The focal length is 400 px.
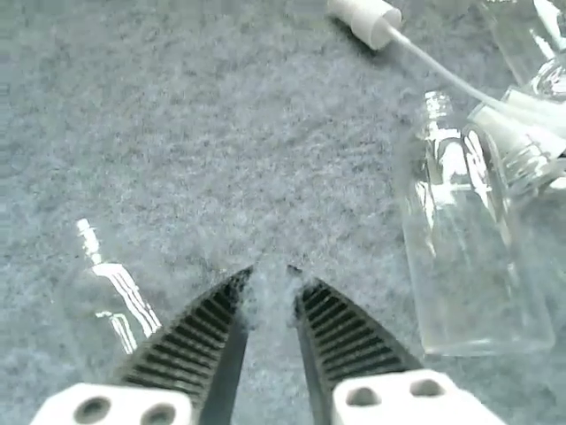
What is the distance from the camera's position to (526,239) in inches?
6.88

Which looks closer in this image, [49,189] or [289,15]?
[49,189]

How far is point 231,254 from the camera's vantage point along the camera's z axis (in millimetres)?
177

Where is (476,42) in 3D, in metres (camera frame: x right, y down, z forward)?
(0.110, -0.096, 0.227)

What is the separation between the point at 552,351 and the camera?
15.5cm

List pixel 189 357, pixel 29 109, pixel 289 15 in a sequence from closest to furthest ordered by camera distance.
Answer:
pixel 189 357
pixel 29 109
pixel 289 15

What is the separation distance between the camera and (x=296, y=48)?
23.0 centimetres

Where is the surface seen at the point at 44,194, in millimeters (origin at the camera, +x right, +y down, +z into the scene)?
(-115, -8, 194)

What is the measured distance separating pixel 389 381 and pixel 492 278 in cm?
11.2

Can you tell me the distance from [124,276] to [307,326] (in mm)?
103

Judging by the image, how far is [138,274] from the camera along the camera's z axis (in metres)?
0.174

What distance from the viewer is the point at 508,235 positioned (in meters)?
0.176

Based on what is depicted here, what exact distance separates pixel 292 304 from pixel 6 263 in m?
0.139

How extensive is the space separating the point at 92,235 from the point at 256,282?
0.327 feet

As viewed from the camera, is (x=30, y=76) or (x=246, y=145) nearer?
(x=246, y=145)

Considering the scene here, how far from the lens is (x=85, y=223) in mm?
186

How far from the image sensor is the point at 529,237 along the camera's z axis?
0.575ft

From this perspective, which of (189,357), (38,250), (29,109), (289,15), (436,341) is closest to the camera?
(189,357)

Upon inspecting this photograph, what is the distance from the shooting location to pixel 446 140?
0.198m

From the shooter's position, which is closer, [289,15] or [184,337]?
[184,337]

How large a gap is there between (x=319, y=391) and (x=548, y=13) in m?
0.264

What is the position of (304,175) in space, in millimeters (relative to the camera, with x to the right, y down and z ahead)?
(10, -17, 193)

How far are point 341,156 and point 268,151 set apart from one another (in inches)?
1.44
